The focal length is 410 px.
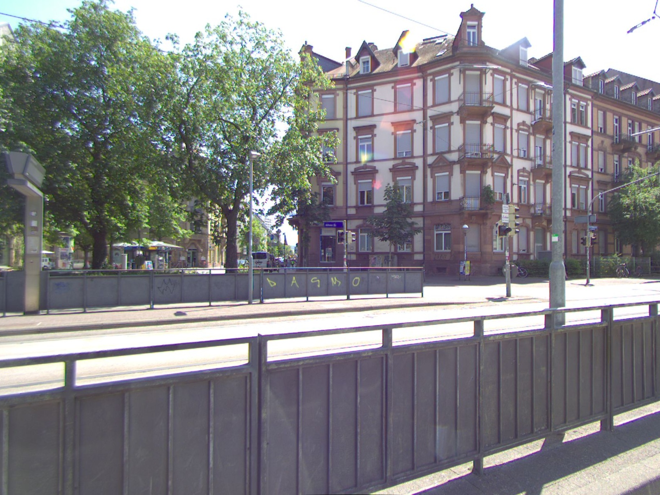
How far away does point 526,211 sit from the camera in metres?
31.8

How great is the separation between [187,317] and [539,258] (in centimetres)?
2728

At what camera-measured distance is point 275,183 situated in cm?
2134

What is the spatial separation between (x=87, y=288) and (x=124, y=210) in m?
10.1

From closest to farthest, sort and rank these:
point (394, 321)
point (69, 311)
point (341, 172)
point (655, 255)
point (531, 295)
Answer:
point (394, 321)
point (69, 311)
point (531, 295)
point (341, 172)
point (655, 255)

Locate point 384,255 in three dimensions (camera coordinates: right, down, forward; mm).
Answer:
(4391, 587, 32330)

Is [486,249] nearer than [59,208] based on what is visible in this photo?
No

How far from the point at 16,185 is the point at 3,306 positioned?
2723 mm

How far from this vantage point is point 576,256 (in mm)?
30607

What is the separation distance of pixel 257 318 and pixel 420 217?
24211 millimetres

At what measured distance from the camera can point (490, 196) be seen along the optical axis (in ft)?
94.5

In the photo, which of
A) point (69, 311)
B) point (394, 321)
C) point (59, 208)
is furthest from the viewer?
point (59, 208)

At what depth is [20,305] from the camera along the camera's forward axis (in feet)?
31.2

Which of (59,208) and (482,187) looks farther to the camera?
(482,187)

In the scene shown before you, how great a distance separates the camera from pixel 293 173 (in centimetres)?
1784

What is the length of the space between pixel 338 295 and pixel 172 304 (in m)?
4.86

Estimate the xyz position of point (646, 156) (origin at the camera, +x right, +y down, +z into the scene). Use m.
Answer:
(32.94, -9.11, 40.33)

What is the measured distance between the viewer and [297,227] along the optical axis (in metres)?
36.2

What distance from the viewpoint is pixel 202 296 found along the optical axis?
11.2 m

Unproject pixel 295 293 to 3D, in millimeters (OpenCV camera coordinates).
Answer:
(-1018, 1335, 12334)

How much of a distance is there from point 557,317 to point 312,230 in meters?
26.5

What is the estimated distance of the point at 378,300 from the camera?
11.6 meters

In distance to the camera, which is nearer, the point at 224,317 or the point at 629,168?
the point at 224,317
